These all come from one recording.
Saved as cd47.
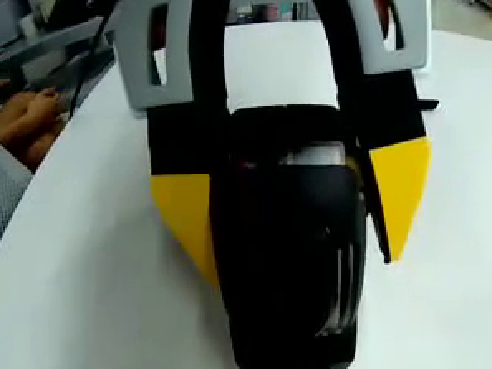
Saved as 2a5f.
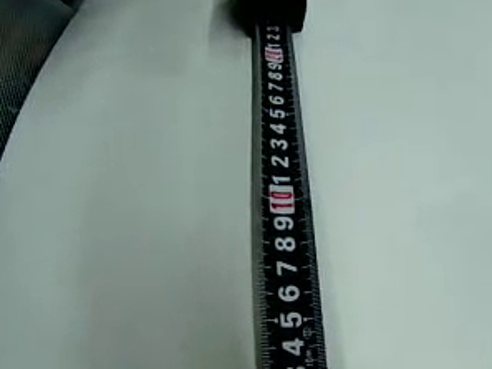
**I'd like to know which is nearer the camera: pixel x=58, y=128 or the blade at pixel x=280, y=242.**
blade at pixel x=280, y=242

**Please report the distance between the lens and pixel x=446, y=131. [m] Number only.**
0.161

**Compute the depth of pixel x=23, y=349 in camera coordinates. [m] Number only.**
0.144

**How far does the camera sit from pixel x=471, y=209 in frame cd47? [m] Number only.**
0.174

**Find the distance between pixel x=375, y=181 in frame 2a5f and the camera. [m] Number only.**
0.152

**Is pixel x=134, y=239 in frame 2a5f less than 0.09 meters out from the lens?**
no

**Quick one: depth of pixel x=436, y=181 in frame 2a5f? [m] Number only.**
0.147

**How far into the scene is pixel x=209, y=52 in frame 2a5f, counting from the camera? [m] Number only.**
0.223

